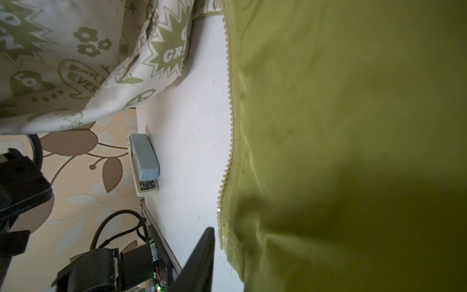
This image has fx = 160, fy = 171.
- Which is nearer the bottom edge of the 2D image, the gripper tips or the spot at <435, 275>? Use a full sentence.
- The spot at <435, 275> is nearer the bottom of the 2D image than the gripper tips.
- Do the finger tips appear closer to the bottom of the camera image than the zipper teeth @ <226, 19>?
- Yes.
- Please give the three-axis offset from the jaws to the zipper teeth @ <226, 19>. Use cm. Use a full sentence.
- The fingertips will meet the zipper teeth @ <226, 19> after a gripper-frame move of 0.7 cm left, 10.7 cm up and 7.3 cm forward.
